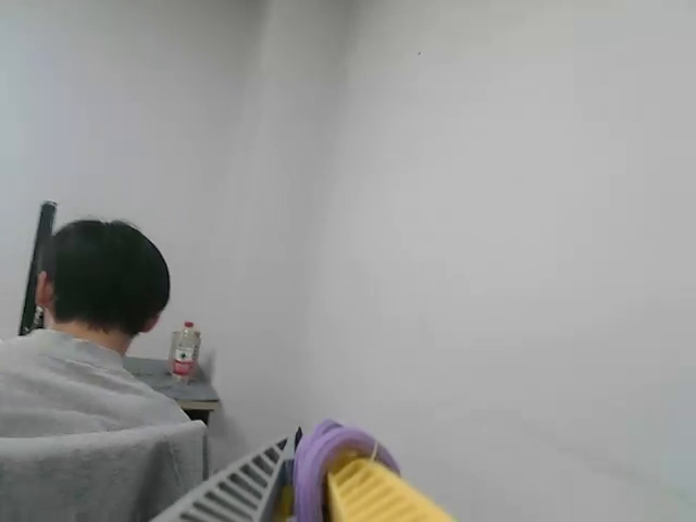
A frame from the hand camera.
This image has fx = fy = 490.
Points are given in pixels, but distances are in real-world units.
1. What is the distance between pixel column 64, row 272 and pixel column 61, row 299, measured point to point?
about 1.4 inches
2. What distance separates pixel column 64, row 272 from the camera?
about 25.5 inches
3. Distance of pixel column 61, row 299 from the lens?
about 25.5 inches
